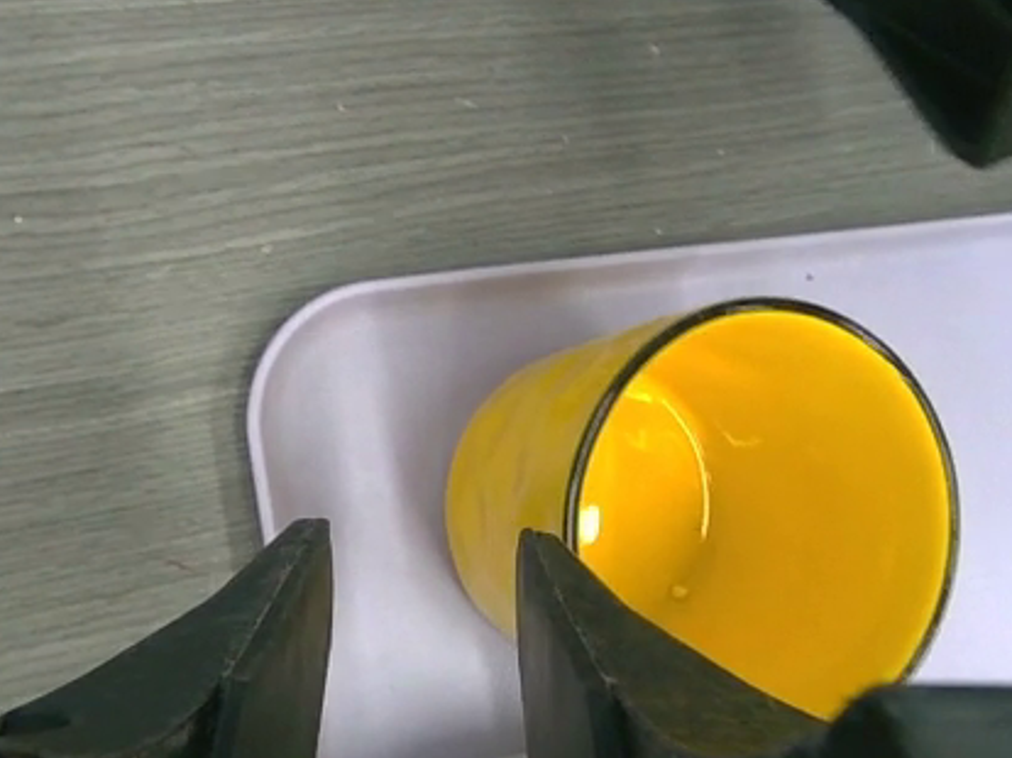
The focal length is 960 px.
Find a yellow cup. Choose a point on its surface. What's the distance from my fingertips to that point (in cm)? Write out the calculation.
Where the fingertips would meet: pixel (418, 546), depth ≈ 14.9 cm
Yellow cup: pixel (739, 458), depth ≈ 25.0 cm
Forward = object depth - fingertip depth = 25.0 - 14.9 = 10.1 cm
Right of the fingertips ≈ 8.2 cm
Down from the fingertips ≈ -1.1 cm
Total distance = √(forward² + right² + down²) = √(10.1² + 8.2² + (-1.1)²) = 13.1 cm
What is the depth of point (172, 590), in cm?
23.2
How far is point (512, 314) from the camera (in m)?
0.256
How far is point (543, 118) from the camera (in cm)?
26.4
